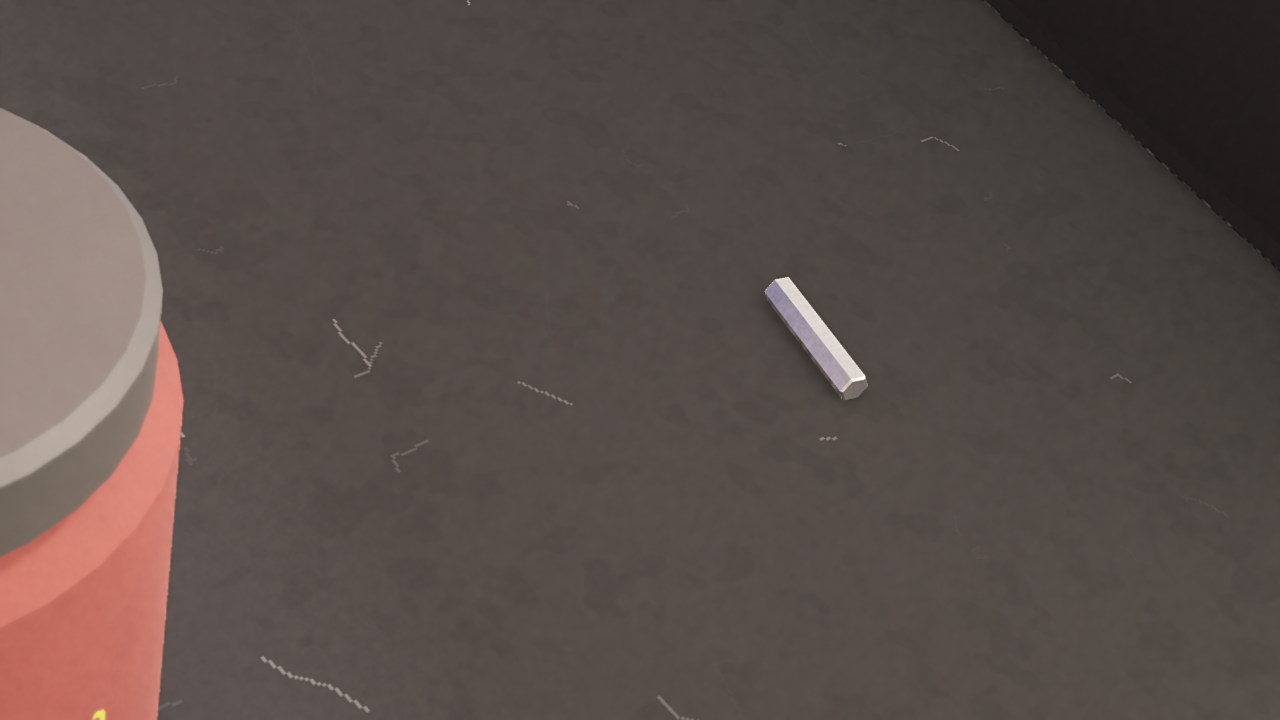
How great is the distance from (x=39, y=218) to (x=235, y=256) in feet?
0.538

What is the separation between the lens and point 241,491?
1.153ft

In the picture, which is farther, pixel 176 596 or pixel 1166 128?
pixel 1166 128

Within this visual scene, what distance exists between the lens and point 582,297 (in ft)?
1.349

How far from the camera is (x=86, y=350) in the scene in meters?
0.219

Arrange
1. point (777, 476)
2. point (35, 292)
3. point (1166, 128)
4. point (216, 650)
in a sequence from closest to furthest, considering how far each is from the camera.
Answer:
point (35, 292)
point (216, 650)
point (777, 476)
point (1166, 128)

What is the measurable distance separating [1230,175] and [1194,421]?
0.079 metres

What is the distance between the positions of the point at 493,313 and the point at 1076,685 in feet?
0.447

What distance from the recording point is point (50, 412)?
21.1 cm

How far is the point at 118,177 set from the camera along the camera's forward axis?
16.05 inches

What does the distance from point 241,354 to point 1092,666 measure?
17.1 cm

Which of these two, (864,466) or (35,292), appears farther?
(864,466)

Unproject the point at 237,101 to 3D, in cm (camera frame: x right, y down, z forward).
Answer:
(-8.9, -5.7, 43.5)

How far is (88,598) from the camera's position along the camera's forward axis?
0.225m

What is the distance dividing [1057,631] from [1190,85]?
0.164 metres

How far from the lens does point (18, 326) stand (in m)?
0.220

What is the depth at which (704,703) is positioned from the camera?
13.32 inches

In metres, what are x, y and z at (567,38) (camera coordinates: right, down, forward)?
(-0.018, -0.079, 0.483)

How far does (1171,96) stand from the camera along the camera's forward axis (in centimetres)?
48.0

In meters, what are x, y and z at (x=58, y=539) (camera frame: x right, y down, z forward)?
(-0.065, 0.020, 0.220)

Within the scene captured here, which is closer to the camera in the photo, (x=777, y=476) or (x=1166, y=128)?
(x=777, y=476)

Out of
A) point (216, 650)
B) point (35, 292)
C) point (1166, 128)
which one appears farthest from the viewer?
point (1166, 128)
